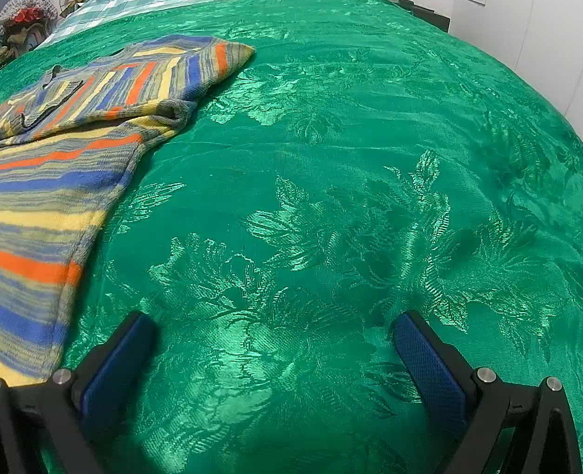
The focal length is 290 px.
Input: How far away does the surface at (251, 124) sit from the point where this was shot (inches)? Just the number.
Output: 6.9
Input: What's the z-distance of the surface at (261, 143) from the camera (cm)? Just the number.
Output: 16.2
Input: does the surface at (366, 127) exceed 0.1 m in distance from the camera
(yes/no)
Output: Yes.
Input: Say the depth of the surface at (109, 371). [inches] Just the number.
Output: 2.7
